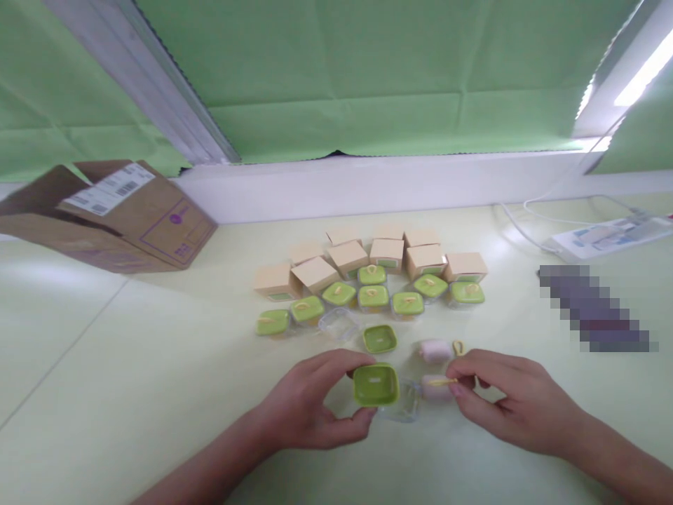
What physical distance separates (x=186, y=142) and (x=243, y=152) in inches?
4.04

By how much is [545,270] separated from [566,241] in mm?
91

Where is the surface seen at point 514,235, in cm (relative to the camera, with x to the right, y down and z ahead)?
(37.4, -4.8, 42.5)

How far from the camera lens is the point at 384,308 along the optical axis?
0.330 metres

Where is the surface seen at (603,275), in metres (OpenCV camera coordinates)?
(0.399, 0.047, 0.279)

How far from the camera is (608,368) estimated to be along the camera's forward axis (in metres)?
0.238

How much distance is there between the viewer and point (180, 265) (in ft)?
1.643

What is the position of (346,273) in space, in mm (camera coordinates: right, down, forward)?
(19, 46, 380)

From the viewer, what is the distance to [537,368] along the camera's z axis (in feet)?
0.537

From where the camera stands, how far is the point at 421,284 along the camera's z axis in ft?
1.041

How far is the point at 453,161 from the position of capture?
0.422 meters

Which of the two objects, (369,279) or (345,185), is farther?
(345,185)

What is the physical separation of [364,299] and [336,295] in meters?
0.043

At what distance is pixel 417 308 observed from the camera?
11.90 inches

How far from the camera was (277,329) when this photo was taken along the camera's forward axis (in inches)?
12.65

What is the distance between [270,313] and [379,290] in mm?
159

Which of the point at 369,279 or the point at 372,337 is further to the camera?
the point at 369,279

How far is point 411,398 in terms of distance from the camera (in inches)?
9.85

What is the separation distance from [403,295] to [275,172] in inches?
15.44

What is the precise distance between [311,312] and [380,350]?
0.119 metres

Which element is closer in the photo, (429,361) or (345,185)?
(429,361)
